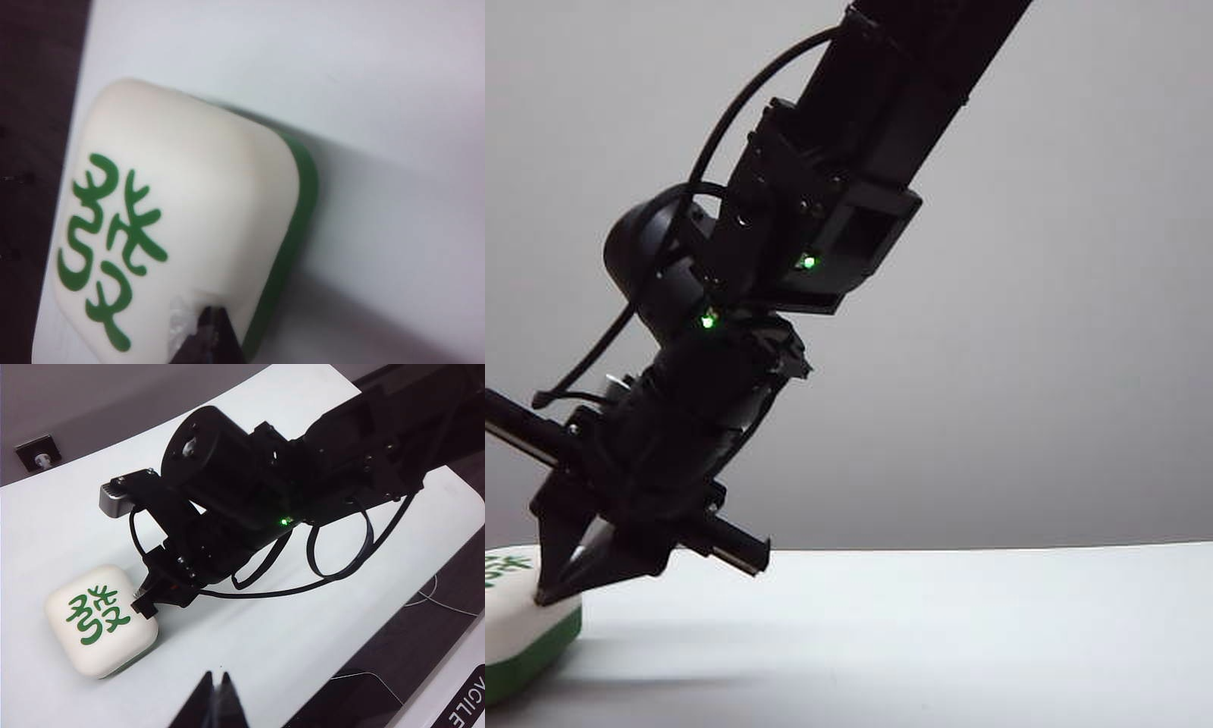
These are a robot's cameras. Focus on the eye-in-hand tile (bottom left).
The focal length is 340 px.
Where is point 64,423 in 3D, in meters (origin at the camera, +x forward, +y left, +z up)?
(0.826, 0.440, 0.295)

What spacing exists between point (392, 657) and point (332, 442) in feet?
3.682

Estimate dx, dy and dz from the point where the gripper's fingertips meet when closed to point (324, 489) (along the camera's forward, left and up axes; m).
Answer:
(0.133, -0.059, 0.076)

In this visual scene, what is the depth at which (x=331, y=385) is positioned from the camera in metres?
0.645

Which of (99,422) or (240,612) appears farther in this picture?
(99,422)

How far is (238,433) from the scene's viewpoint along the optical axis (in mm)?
214

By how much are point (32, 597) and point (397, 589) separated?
1.514ft

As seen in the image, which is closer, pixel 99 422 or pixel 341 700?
pixel 99 422

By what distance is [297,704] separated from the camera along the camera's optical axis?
1.277 feet

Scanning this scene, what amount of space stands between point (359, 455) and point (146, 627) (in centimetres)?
26.2

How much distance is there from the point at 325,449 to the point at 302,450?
1.9 centimetres

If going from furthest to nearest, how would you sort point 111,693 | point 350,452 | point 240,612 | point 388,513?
1. point 388,513
2. point 240,612
3. point 111,693
4. point 350,452

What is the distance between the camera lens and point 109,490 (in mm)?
295

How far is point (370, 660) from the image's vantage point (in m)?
1.152

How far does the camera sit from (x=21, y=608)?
0.395 meters

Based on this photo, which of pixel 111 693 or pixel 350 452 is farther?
pixel 111 693

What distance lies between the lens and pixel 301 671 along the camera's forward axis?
406 millimetres

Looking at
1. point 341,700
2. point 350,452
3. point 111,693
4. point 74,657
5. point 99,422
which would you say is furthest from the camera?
point 341,700

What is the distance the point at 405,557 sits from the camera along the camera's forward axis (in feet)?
1.636

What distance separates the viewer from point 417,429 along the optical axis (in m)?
0.201

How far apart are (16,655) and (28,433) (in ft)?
2.010

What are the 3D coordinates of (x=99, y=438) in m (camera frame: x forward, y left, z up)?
(0.929, 0.403, 0.291)

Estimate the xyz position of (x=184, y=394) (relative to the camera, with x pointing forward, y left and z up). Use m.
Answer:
(0.993, 0.185, 0.437)

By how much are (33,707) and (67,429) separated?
2.304ft

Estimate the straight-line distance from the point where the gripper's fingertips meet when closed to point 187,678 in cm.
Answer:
31.5

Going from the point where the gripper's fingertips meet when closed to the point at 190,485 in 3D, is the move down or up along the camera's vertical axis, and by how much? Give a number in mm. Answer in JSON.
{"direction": "up", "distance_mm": 76}

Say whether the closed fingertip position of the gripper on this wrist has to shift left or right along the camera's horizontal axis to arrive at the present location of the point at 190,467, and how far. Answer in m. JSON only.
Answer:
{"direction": "left", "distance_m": 0.027}
